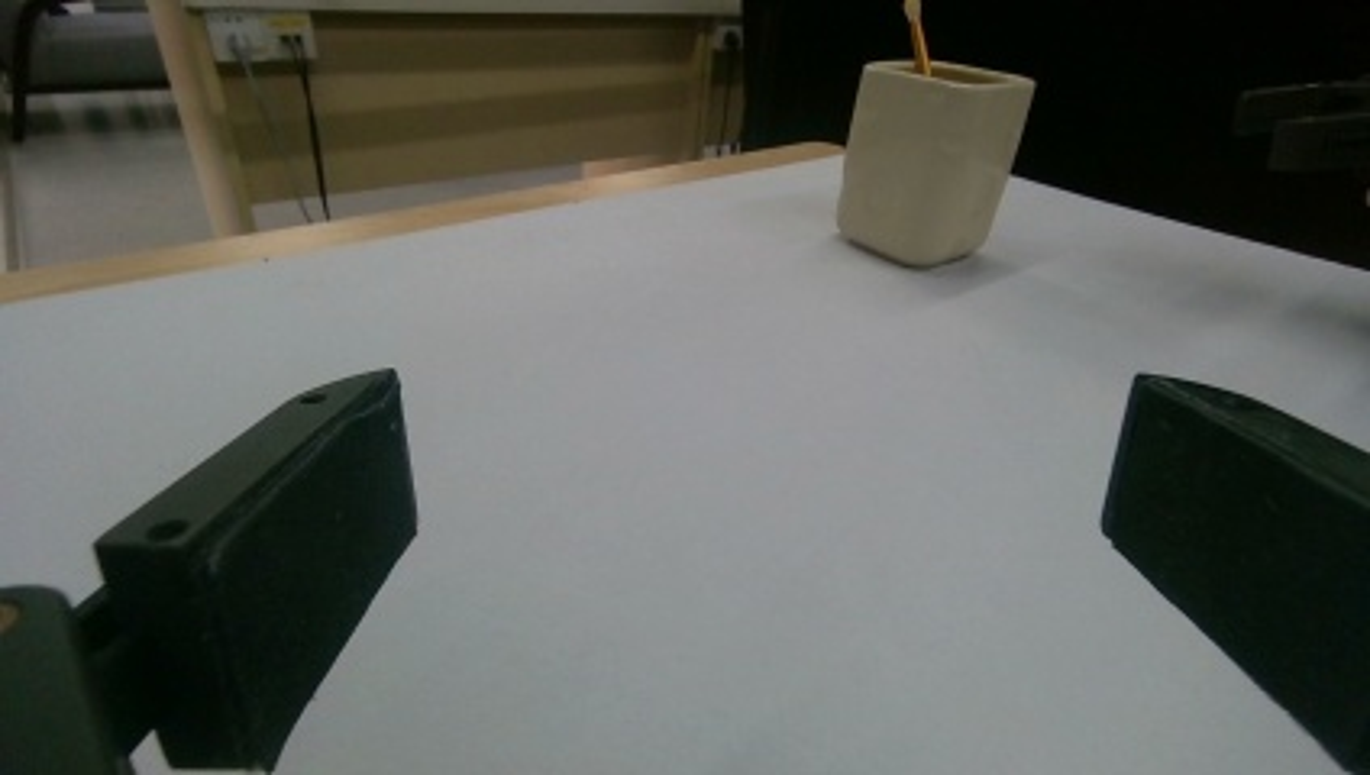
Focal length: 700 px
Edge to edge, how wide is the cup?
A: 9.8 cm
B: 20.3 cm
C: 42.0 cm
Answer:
A
